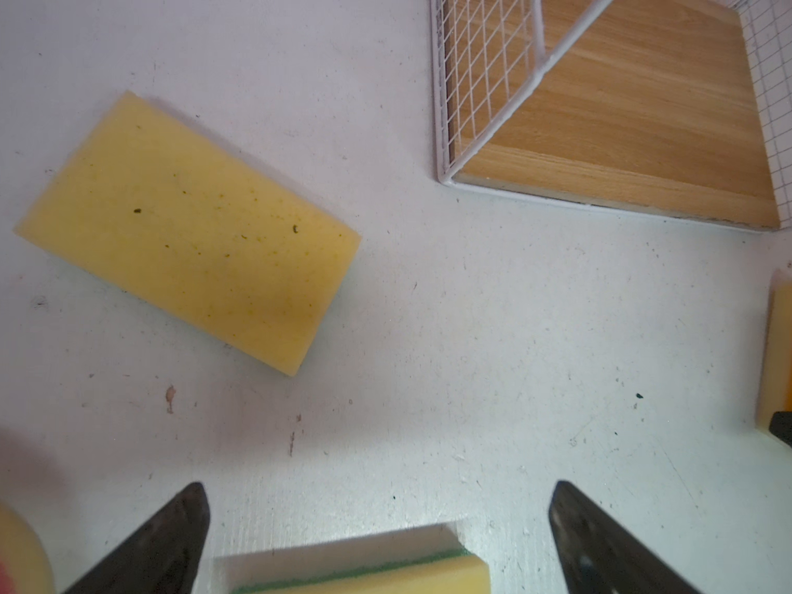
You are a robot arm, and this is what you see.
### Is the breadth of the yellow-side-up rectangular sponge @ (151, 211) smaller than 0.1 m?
Yes.

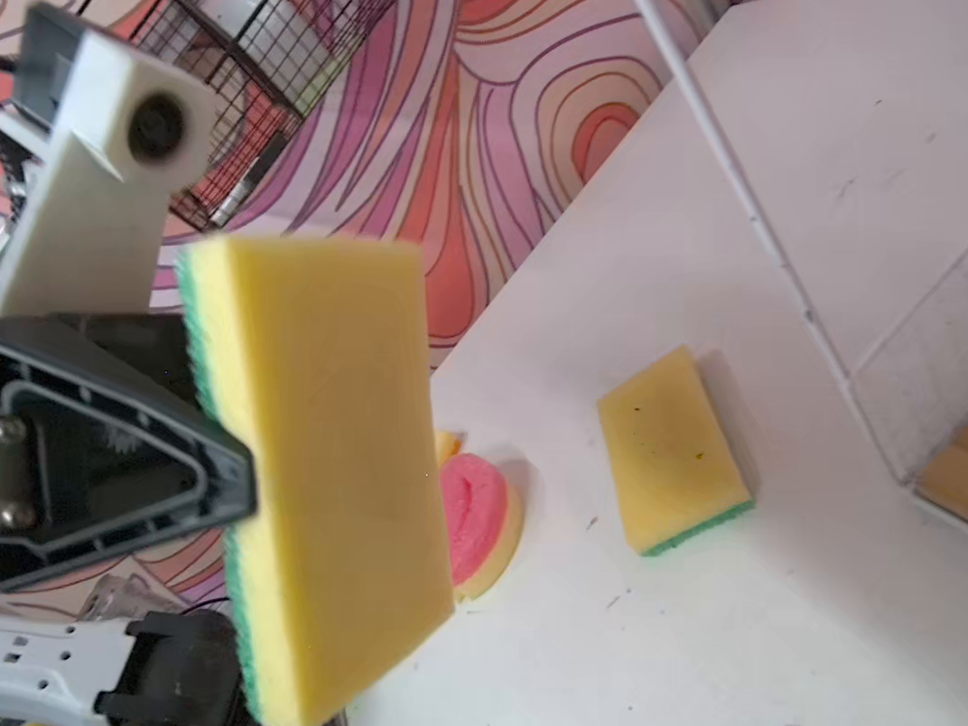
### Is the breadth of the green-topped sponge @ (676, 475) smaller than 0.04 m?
No.

